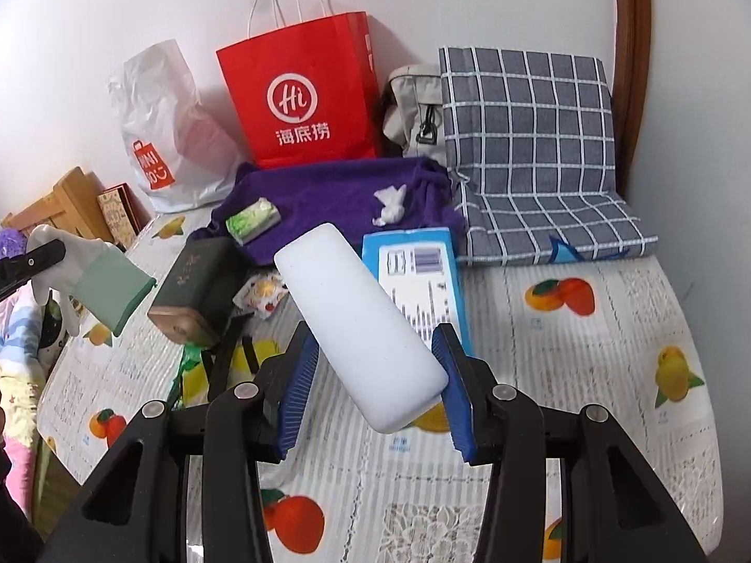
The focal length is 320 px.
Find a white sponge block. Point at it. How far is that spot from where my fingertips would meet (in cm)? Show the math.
Where the fingertips would meet: pixel (378, 337), depth ≈ 12.9 cm
White sponge block: pixel (387, 370), depth ≈ 9.1 cm
Ahead = object depth - fingertip depth = 9.1 - 12.9 = -3.8 cm
Right of the fingertips ≈ 0.3 cm
Down from the fingertips ≈ 0.0 cm
Straight-line distance = √(ahead² + right² + down²) = √((-3.8)² + 0.3² + 0.0²) = 3.8 cm
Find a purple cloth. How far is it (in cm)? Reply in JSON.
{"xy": [315, 194], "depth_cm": 51.1}
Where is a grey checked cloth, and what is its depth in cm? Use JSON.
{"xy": [529, 135], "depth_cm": 38.7}
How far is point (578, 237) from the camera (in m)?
0.324
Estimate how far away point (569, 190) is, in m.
0.406
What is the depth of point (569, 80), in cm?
35.6
